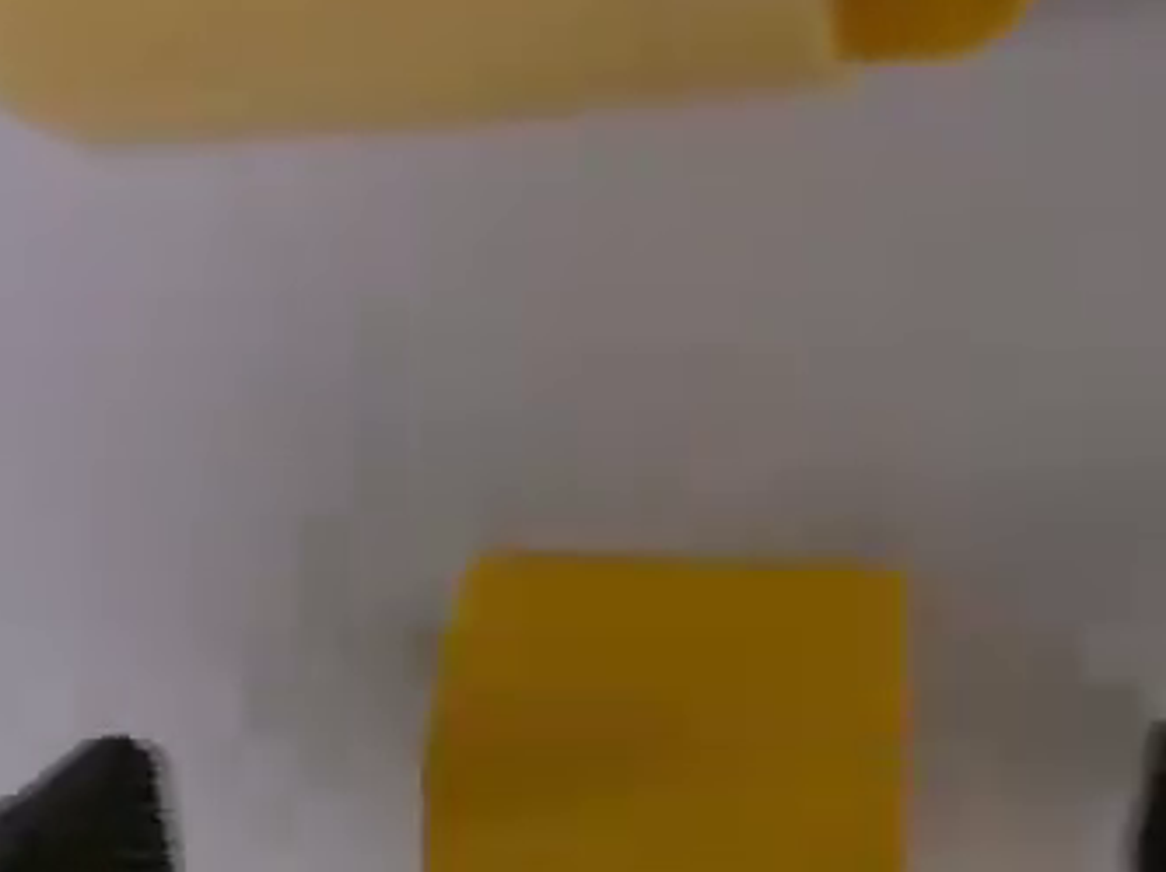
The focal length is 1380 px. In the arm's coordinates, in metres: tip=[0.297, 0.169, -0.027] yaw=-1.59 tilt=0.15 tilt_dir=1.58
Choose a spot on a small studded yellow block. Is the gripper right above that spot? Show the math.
Small studded yellow block: at (670, 733)
Where the gripper would land: (648, 810)
Error right in the picture: about 0.003 m
Error up in the picture: about 0.013 m
Picture right, in the arm's axes = (cos(yaw), sin(yaw)) = (cos(-1.59), sin(-1.59)) = (-0.019, -1.000)
Picture up, in the arm's axes = (-sin(yaw), cos(yaw)) = (1.000, -0.019)
Move = error right * picture right + error up * picture up = 0.003 * (-0.019, -1.000) + 0.013 * (1.000, -0.019) = (0.013, -0.003) m
Goal = tip + move = (0.297, 0.169) + (0.013, -0.003) = (0.310, 0.166) m
Length of the move = sqrt(0.013^2 + (-0.003)^2) = 0.013 m
Lined up (within 0.02 m)? 0.013 < 0.02, so yes
